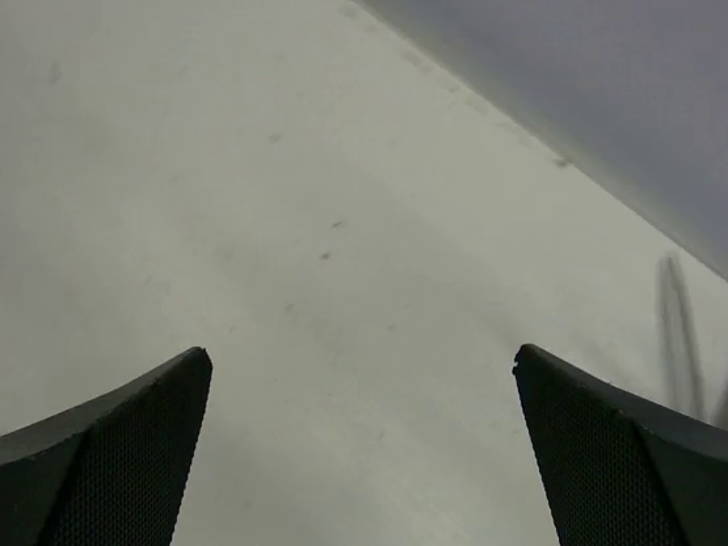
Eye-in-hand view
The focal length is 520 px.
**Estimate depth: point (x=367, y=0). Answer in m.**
It's roughly 0.475 metres from the lens.

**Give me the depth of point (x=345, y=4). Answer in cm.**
Around 47.0 centimetres.

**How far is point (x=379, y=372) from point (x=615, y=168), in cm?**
approx 27.3 centimetres

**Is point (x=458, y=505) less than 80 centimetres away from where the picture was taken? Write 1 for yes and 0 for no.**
1

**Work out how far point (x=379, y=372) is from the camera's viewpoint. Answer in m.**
It's about 0.354 metres away.

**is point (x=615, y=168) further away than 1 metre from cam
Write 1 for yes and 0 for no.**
0

